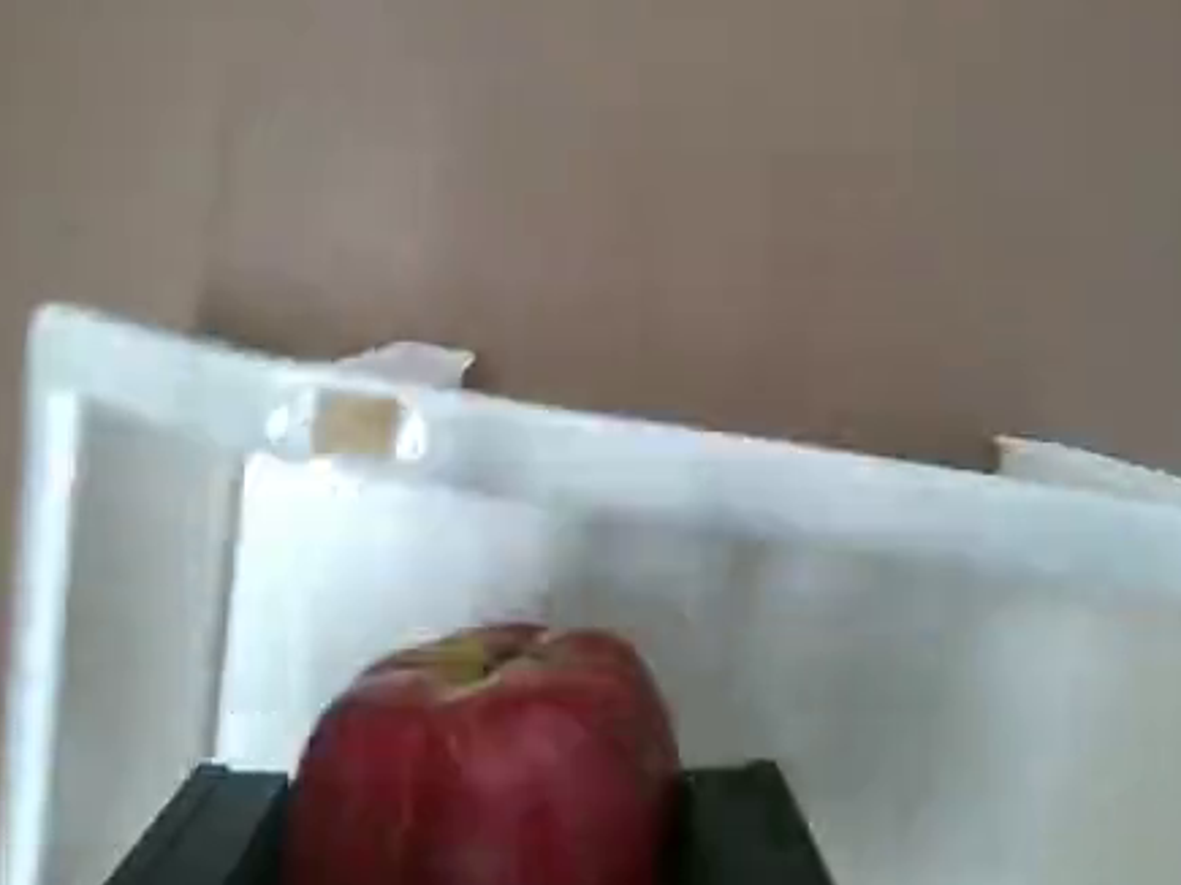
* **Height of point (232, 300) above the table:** 0 centimeters
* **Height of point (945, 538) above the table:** 11 centimeters
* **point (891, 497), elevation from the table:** 11 centimeters
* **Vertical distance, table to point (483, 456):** 11 centimeters
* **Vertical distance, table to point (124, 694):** 4 centimeters
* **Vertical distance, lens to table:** 23 centimeters
